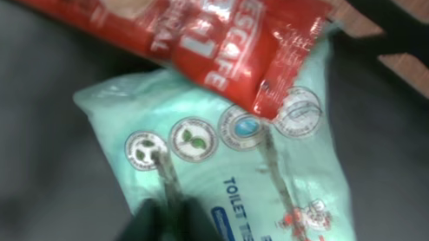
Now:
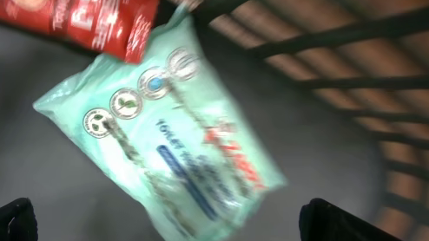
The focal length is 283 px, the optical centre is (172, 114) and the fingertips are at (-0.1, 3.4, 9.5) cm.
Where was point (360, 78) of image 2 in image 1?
out of view
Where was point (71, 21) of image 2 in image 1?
[182, 41]
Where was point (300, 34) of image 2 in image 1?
out of view
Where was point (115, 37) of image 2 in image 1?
[242, 75]
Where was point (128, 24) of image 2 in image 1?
[266, 59]
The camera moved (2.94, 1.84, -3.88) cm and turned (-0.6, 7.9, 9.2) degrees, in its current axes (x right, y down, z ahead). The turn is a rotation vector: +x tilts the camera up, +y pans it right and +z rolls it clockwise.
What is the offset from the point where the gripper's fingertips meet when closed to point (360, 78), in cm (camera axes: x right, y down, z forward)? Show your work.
In image 1: out of view, so can't triangulate
Estimated depth ~ 11.9 cm
Right of the camera = (x - centre x) * depth / focal length = (360 - 172) * 11.9 / 283 = 7.9 cm
Down from the camera = (y - centre y) * depth / focal length = (78 - 114) * 11.9 / 283 = -1.5 cm
Offset = (right, down, depth) - fingertips = (7.9, -1.5, 11.9) - (-0.1, 3.4, 9.5) = (8.0, -4.9, 2.4) cm
Between the fingers? no
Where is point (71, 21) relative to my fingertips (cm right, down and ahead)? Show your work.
In image 1: (182, 41)
Lens distortion: small
Corrected for the turn = (182, 41) rotated by (0.6, -7.9, -9.2) degrees = (131, 40)
Shift in x = 131 - 71 = 60 px
Pixels from centre = 131 - 172 = -41 px
Depth = (focal length * move right - pixels from centre * move ahead) / shift = (283 * 2.94 - (-41) * (-3.88)) / 60 = (832.02 - 159.08) / 60 = 672.94 / 60 = 11.2 cm
Right of the camera = (x - centre x) * depth / focal length = (71 - 172) * 11.2 / 283 = -4.0 cm
Down from the camera = (y - centre y) * depth / focal length = (21 - 114) * 11.2 / 283 = -3.7 cm
Offset = (right, down, depth) - fingertips = (-4.0, -3.7, 11.2) - (-0.1, 3.4, 9.5) = (-3.9, -7.1, 1.7) cm
Between the fingers? no
